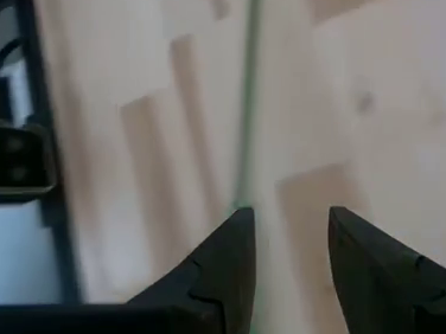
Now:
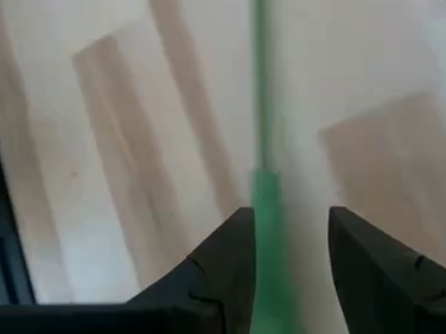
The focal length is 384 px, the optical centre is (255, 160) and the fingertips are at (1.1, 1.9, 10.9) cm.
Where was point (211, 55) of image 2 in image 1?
[214, 121]
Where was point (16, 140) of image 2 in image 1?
[75, 151]
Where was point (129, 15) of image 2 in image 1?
[161, 84]
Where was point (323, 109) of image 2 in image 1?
[279, 167]
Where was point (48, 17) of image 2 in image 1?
[105, 72]
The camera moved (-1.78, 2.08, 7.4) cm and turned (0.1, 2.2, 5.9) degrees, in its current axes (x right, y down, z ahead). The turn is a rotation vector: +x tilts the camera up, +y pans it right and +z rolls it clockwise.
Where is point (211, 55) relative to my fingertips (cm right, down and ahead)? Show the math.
Match in image 1: (214, 121)
Lens distortion: small
With the camera's turn undone = (214, 121) rotated by (-0.1, -2.2, -5.9) degrees = (195, 127)
Shift in y = 127 - 55 = 72 px
Pixels from centre = 127 - 160 = -33 px
Depth = (focal length × move down - pixels from centre × move ahead) / shift = (384 × 2.08 - (-33) × 7.4) / 72 = (798.72 - (-244.2)) / 72 = 1042.92 / 72 = 14.5 cm
Right of the camera = (x - centre x) × depth / focal length = (211 - 255) × 14.5 / 384 = -1.7 cm
Down from the camera = (y - centre y) × depth / focal length = (55 - 160) × 14.5 / 384 = -4.0 cm
Offset = (right, down, depth) - fingertips = (-1.7, -4.0, 14.5) - (1.1, 1.9, 10.9) = (-2.8, -5.9, 3.6) cm
Is that point where the fingertips would close? no
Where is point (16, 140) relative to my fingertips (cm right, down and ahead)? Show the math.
Match in image 1: (75, 151)
Lens distortion: small
With the camera's turn undone = (75, 151) rotated by (-0.1, -2.2, -5.9) degrees = (57, 171)
Shift in x = 57 - 16 = 41 px
Pixels from centre = 57 - 255 = -198 px
Depth = (focal length × move right - pixels from centre × move ahead) / shift = (384 × (-1.78) - (-198) × 7.4) / 41 = (-683.52 - (-1465.2)) / 41 = 781.68 / 41 = 19.1 cm
Right of the camera = (x - centre x) × depth / focal length = (16 - 255) × 19.1 / 384 = -11.9 cm
Down from the camera = (y - centre y) × depth / focal length = (140 - 160) × 19.1 / 384 = -1.0 cm
Offset = (right, down, depth) - fingertips = (-11.9, -1.0, 19.1) - (1.1, 1.9, 10.9) = (-13.0, -2.9, 8.2) cm
Is that point where the fingertips would close? no
